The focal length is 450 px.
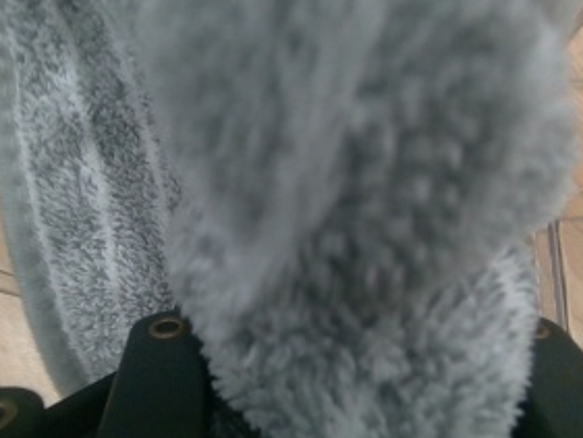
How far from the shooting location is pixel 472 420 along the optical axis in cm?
6.1

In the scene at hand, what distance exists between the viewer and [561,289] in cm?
15.0

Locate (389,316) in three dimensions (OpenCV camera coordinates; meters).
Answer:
(0.014, 0.014, 0.064)

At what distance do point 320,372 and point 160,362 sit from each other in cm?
2.4

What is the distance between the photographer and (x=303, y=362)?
0.065 m

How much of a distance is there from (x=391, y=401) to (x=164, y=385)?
3.2cm

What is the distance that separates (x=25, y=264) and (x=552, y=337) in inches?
5.43

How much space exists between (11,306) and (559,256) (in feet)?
0.627

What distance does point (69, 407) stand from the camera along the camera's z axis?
6.6cm

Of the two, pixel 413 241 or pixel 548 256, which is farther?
pixel 548 256

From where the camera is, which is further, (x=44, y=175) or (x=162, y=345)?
(x=44, y=175)

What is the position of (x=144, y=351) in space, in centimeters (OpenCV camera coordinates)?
(-2.3, 2.1, 7.0)

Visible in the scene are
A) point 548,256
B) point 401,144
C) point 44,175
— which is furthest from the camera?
point 548,256

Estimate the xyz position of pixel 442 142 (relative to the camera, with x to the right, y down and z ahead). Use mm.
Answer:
(20, -10, 61)

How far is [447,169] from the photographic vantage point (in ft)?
0.202

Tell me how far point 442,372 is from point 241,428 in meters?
0.030

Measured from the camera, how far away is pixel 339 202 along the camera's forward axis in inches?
2.50

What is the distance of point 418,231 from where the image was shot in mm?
63

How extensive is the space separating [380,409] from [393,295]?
0.016 m

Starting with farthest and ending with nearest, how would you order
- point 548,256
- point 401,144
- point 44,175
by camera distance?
point 548,256
point 44,175
point 401,144

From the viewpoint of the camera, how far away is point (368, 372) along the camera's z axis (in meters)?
0.063

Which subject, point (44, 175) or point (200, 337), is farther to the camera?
point (44, 175)

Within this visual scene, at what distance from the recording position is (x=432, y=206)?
6.2 centimetres
